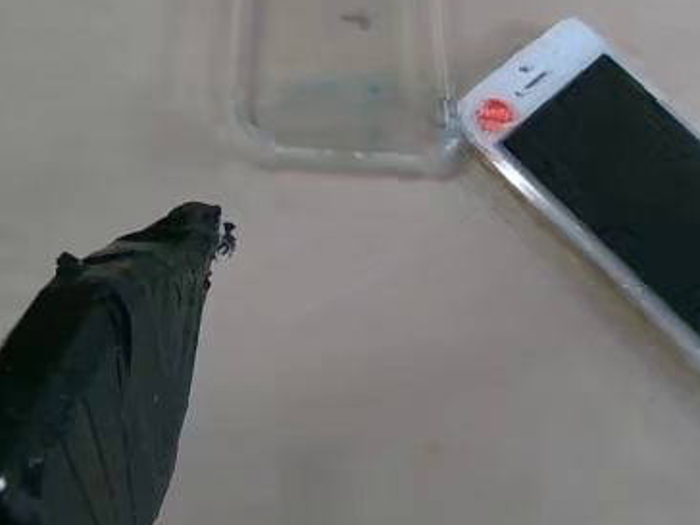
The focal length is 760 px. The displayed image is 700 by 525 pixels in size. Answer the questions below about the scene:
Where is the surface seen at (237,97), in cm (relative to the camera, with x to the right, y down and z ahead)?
(-2.9, -4.3, 19.4)

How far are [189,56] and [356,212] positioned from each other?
6.1cm

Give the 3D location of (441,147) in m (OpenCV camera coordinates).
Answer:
(0.024, -0.030, 0.193)

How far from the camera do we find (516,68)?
7.90 inches

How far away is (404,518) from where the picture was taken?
16.1 cm

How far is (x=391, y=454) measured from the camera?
16.6cm

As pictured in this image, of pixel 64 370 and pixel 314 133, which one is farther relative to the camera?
pixel 314 133

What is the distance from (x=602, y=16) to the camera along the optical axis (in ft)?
0.686

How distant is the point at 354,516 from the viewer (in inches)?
6.18

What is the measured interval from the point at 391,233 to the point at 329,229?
15 mm

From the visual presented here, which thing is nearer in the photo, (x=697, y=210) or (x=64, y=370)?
(x=64, y=370)

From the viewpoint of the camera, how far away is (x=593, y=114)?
19.8 cm

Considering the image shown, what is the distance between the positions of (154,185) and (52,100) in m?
0.035

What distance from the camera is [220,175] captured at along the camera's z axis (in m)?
0.186

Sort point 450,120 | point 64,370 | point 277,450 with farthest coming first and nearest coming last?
point 450,120 → point 277,450 → point 64,370

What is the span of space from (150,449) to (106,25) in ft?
0.484

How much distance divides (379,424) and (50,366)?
0.363ft

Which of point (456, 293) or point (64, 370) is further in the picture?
point (456, 293)

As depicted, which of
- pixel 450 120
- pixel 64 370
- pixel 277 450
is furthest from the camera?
pixel 450 120

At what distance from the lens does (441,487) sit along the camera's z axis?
0.543 ft

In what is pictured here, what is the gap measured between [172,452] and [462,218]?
0.382 feet

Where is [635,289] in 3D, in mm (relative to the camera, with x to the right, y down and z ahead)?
(70, 7, 184)

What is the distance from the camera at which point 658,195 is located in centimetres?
19.2
